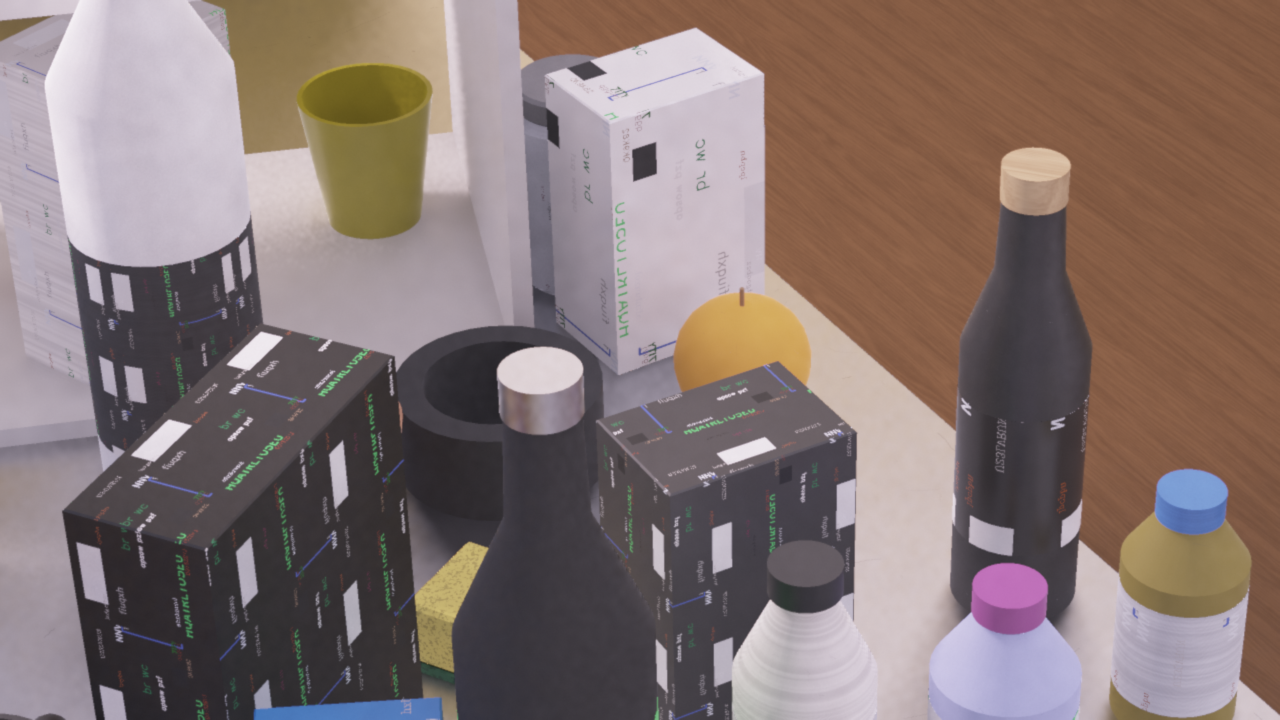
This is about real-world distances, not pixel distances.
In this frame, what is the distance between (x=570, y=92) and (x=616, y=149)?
4.3cm

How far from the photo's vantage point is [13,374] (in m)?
1.568

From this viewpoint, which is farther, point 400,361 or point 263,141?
point 263,141

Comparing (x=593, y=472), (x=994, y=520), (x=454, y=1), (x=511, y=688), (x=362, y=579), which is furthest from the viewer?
(x=454, y=1)

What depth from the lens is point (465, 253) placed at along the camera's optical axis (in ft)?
5.451

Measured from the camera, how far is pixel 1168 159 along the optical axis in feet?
9.813

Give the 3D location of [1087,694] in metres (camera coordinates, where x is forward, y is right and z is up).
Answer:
(1.341, 0.204, -0.153)

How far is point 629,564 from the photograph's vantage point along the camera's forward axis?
1271 millimetres

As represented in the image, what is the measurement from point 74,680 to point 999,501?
1.432 feet

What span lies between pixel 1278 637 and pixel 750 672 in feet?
4.186

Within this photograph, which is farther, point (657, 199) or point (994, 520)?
point (657, 199)

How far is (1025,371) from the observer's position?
4.295 feet

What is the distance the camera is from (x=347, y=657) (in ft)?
3.977

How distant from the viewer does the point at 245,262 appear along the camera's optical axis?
1412 millimetres

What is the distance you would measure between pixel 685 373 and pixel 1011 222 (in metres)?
0.265

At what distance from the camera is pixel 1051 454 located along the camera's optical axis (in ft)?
4.377

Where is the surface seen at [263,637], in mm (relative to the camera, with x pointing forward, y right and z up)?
(1141, -146, -108)
